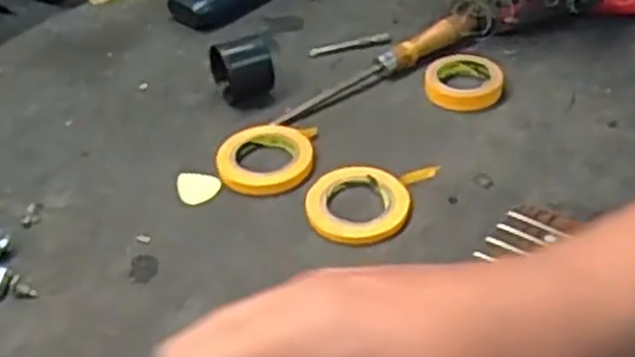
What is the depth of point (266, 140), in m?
0.50
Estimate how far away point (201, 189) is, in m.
0.49
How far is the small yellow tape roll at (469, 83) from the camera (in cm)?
55.3
